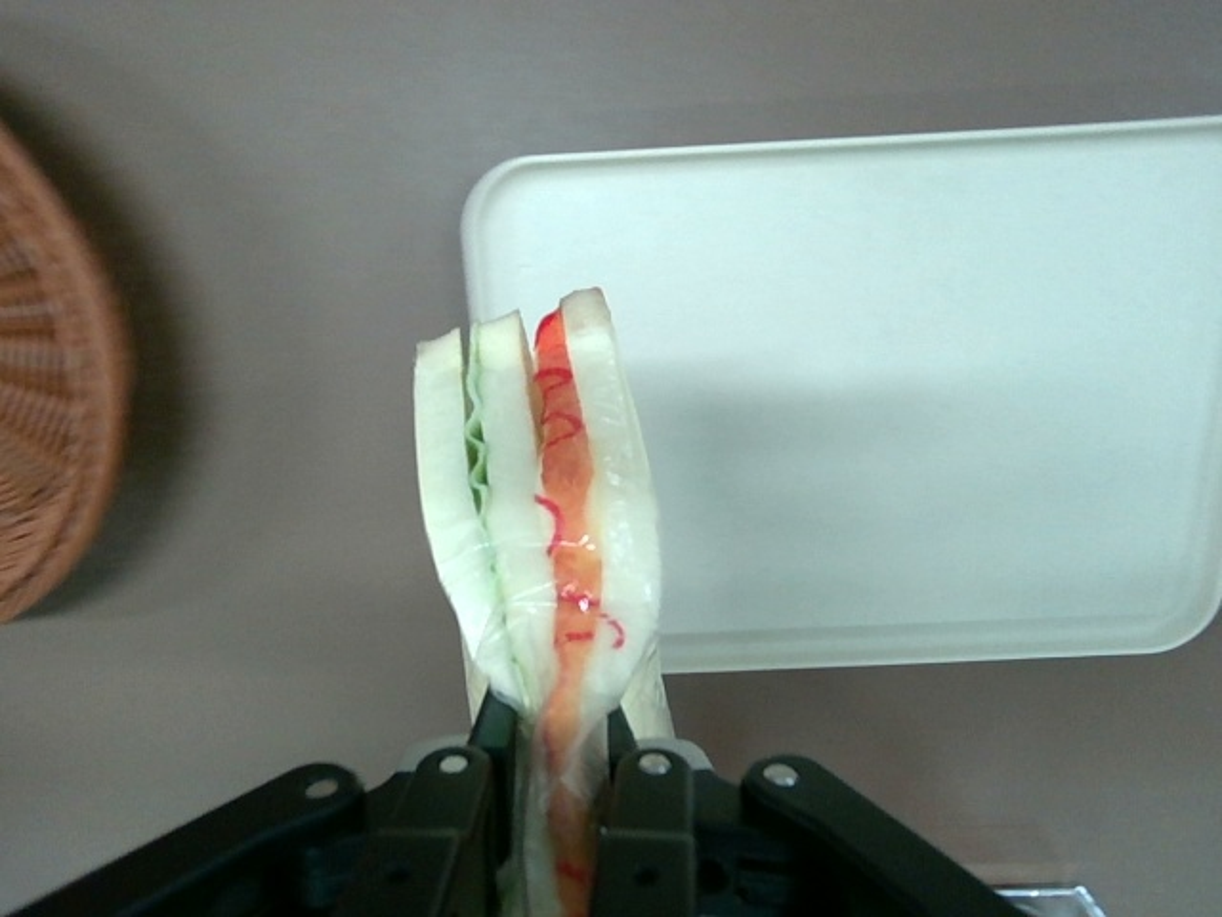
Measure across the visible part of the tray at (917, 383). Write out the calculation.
Physical span ≈ 26.9 cm
Edge pixels: (839, 140), (869, 663)
Span in pixels = sqrt((869 - 839)^2 + (663 - 140)^2) = 524 px
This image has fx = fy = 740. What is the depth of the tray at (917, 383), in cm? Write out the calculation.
Depth = focal length * physical span / span in pixels = 740 * 26.9 / 524 = 38.0 cm
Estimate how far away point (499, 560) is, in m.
0.15
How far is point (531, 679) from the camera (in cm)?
14.2
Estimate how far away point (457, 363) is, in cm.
18.6
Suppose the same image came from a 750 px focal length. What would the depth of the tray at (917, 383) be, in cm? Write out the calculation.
Depth = focal length * physical span / span in pixels = 750 * 26.9 / 524 = 38.5 cm
